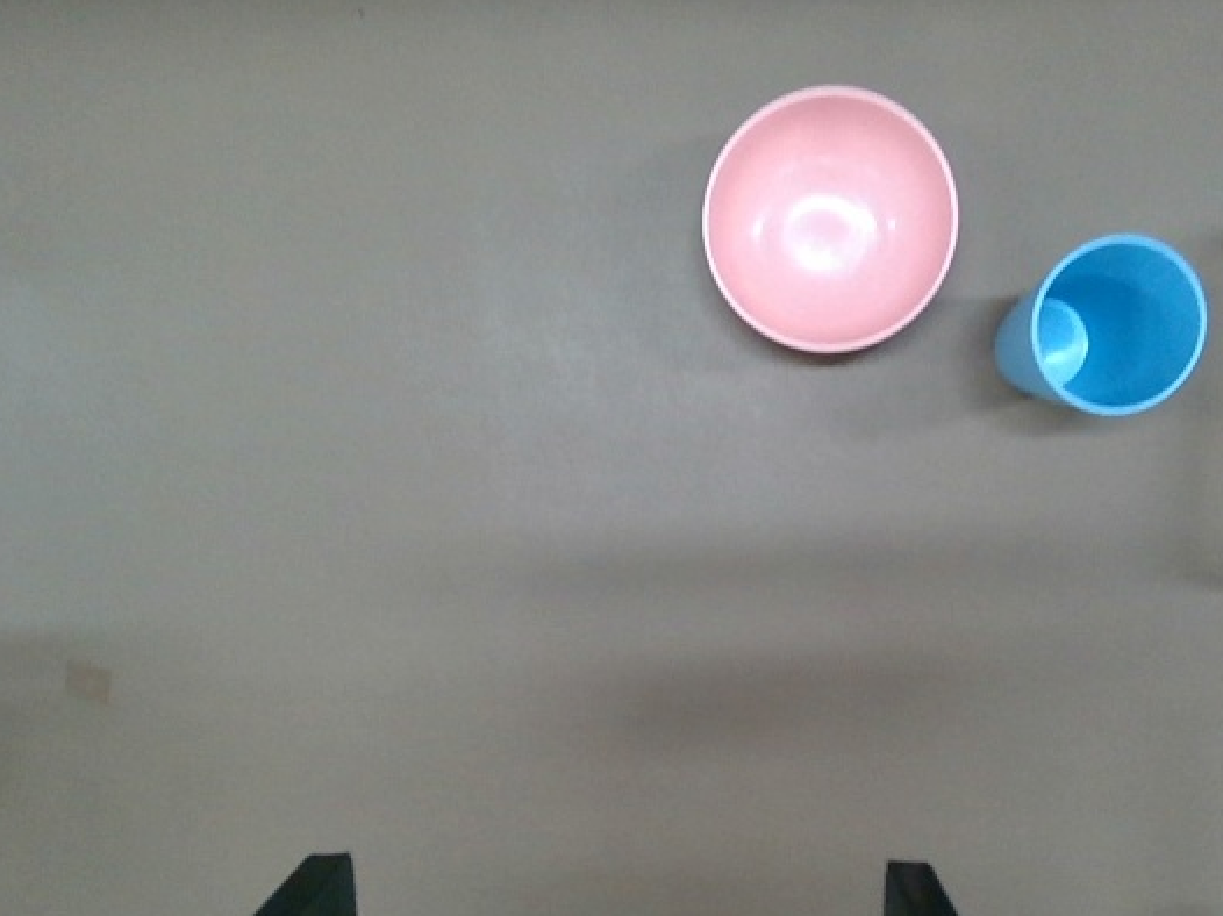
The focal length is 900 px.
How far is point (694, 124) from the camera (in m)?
0.521
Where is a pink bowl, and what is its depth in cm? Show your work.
Location: (828, 210)
Edges: (830, 87), (830, 352)
Size in the image = 352 − 87 = 265 px
True size ≈ 13.6 cm
Depth = focal length × true size ÷ size in the image = 900 × 13.6 ÷ 265 = 46.2 cm
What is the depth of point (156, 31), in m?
0.526
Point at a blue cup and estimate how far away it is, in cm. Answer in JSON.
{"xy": [1103, 340], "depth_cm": 51.0}
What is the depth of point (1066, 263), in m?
0.426
